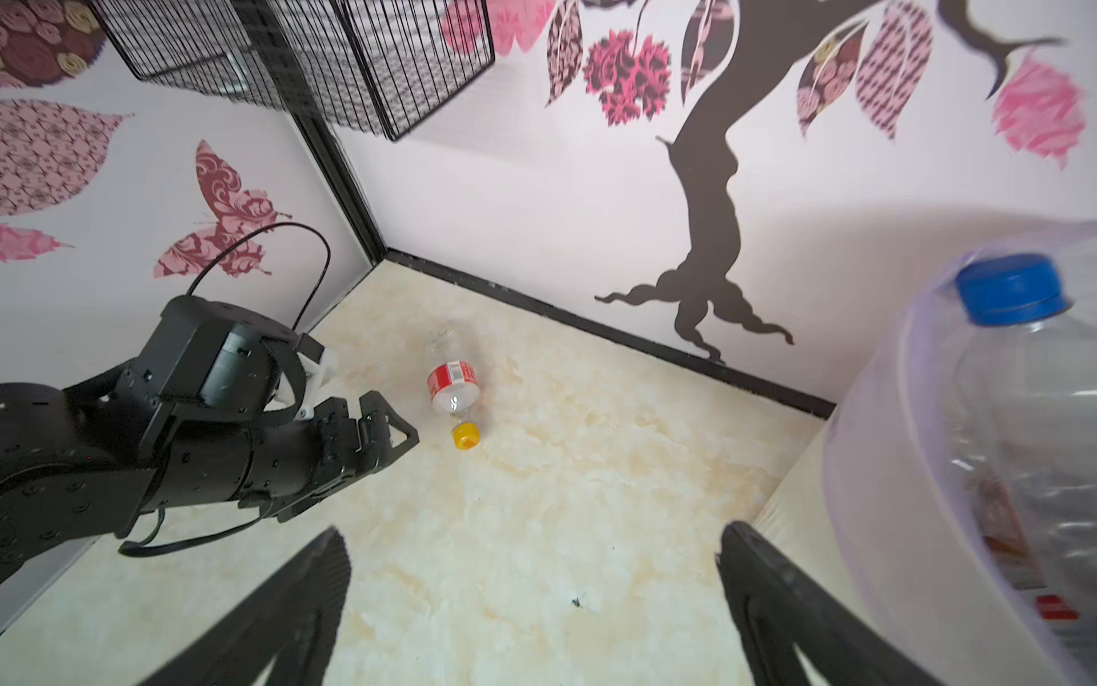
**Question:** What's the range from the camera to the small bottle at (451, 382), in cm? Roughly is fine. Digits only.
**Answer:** 47

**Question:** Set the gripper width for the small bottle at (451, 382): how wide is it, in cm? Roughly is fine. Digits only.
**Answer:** 6

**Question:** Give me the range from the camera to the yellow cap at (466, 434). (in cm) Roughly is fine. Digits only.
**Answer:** 45

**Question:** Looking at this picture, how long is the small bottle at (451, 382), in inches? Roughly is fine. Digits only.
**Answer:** 6

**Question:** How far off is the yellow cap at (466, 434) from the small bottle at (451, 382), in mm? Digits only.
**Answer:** 63

